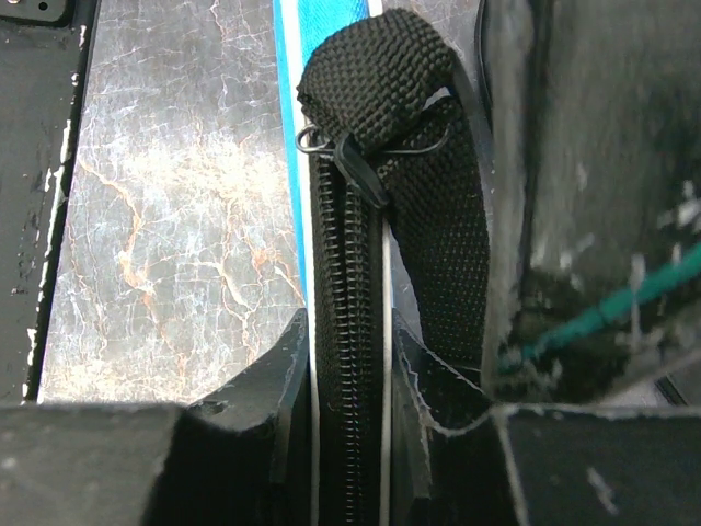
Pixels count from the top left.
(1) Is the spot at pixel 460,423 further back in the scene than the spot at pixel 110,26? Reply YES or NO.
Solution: NO
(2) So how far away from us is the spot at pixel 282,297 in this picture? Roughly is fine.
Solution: Around 322 mm
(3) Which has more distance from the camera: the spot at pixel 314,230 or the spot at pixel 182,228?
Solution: The spot at pixel 182,228
